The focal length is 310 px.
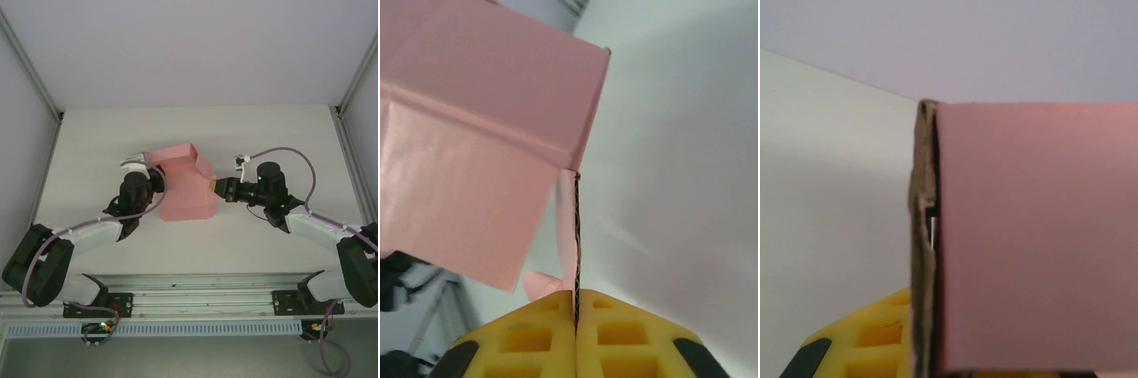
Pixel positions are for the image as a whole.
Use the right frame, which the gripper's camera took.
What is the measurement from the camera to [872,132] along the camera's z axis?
405mm

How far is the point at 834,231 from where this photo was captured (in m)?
0.277

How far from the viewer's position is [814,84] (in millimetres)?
416

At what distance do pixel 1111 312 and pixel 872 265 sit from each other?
0.244 m

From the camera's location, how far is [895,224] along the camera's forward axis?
31.8 centimetres

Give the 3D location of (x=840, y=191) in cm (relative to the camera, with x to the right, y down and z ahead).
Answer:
(-11.3, 0.3, 31.1)

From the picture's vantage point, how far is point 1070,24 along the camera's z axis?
18.18 inches

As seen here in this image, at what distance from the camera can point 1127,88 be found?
1.784ft

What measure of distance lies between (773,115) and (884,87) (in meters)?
0.196

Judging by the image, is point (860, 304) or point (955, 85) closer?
point (860, 304)

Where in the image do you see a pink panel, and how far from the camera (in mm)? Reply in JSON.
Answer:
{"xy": [1053, 236], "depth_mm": 57}

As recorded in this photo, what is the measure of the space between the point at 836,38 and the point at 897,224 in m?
0.299

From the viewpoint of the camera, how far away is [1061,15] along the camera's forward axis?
1.481 ft

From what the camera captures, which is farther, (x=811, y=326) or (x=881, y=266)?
(x=881, y=266)

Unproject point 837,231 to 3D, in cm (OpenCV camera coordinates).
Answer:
(-10.3, 3.9, 27.8)

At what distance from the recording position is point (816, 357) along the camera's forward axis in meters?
0.057

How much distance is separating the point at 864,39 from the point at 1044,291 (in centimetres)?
47.0

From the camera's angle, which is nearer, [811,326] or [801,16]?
[811,326]
